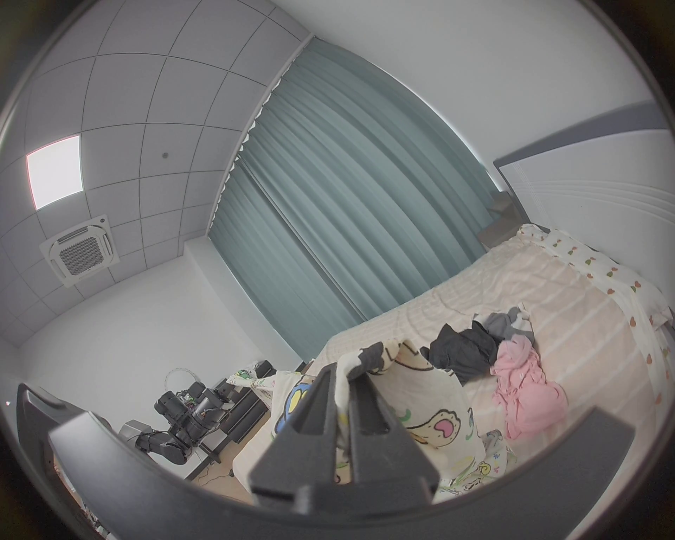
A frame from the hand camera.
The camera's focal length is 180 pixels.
What is the Euclidean distance between point <188, 323> and point <320, 171>? In m, please. Around 2.90m.
Checking: how far is point <358, 150> from my camera right now? In m, please. Approximately 1.36m.
What's the difference between how far point <320, 171> is and how far point <445, 294> is from the camera? In m, please. Looks like 0.56m.
What's the camera's distance to point <314, 116>? In m, please. 1.38m from the camera.
